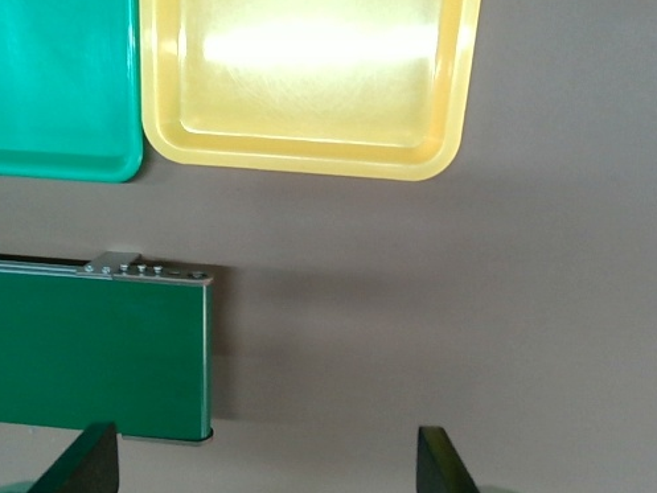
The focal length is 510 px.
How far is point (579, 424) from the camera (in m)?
0.506
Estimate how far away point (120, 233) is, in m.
0.486
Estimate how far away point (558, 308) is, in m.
0.475
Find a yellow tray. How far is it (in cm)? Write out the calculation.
Location: (309, 52)
Opposite edges: (142, 56), (471, 56)
Span in the image = 471 − 142 = 329 px
Actual span ≈ 26.3 cm
Depth = focal length × actual span ÷ span in the image = 510 × 26.3 ÷ 329 = 40.8 cm
